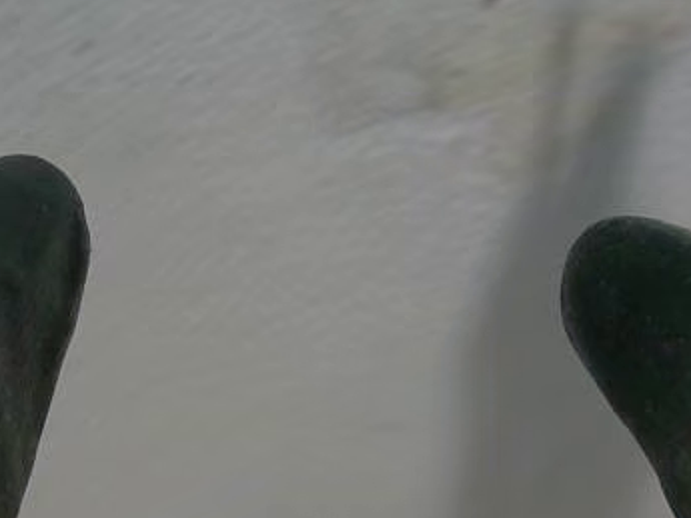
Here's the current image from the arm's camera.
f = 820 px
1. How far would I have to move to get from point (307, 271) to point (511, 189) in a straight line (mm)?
Looks like 61 mm.
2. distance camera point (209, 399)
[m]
I'd say 0.252 m.
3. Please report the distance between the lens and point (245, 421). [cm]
Around 26.3 cm.
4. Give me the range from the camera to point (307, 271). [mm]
I'd estimate 231 mm.
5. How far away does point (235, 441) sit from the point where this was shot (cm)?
26.7 cm.
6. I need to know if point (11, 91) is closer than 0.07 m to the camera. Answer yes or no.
No
